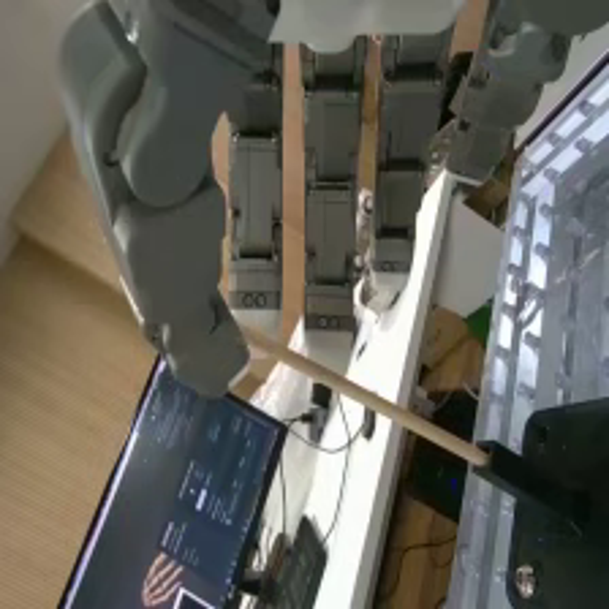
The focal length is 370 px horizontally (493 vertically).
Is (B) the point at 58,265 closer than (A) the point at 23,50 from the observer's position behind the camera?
No

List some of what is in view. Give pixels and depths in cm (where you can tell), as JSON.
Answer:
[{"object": "thin wooden chopstick", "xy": [373, 398]}, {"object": "monitor", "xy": [178, 477], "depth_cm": 80.4}, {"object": "black holder", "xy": [523, 482], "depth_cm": 15.1}]

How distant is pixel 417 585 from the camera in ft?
4.717

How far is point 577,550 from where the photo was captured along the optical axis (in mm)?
146

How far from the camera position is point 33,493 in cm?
223.7

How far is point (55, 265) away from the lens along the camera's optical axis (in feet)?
8.293

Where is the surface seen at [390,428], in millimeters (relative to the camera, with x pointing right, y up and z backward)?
(116, -134, -529)

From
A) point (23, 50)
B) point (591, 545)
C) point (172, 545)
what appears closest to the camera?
point (591, 545)

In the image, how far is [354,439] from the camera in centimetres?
64.1

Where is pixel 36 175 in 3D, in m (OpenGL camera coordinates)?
(-1.783, 0.631, -2.422)

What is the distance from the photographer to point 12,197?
2346mm

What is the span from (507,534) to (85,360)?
2758 mm

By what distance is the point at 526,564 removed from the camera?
0.165m

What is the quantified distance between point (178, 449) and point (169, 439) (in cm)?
2.6

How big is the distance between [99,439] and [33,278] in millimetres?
935

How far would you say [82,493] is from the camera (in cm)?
229.5

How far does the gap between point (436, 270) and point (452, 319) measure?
1442 mm

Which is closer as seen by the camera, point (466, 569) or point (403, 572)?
point (466, 569)
